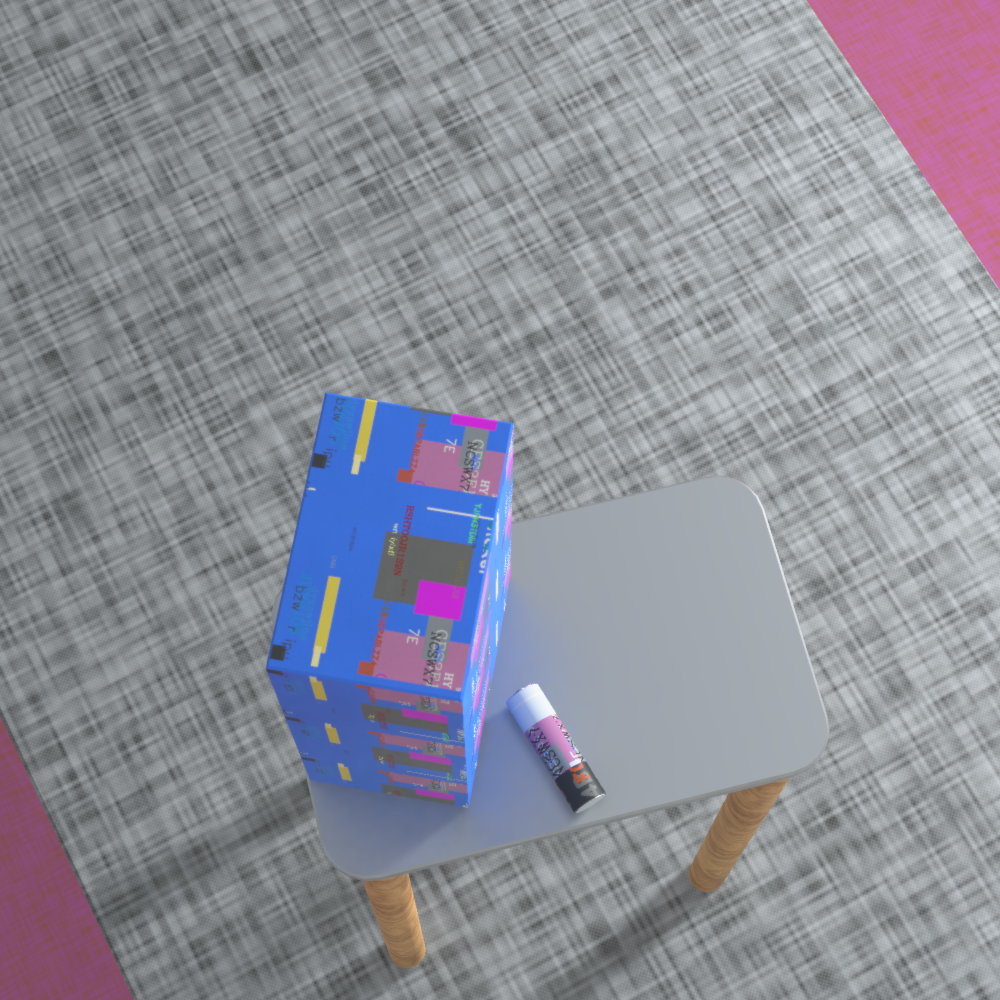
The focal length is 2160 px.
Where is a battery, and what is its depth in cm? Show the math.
Location: (555, 748)
Edges: (519, 689), (591, 805)
Apparent span = sqrt((591 - 519)^2 + (805 - 689)^2) = 137 px
Real span: about 5.2 cm
Distance = focal length * real span / apparent span = 2160 * 5.2 / 137 = 82.0 cm
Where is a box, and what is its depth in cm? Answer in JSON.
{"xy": [395, 597], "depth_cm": 67.0}
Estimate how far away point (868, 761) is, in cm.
114.4
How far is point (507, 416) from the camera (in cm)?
120.7
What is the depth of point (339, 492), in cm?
68.1
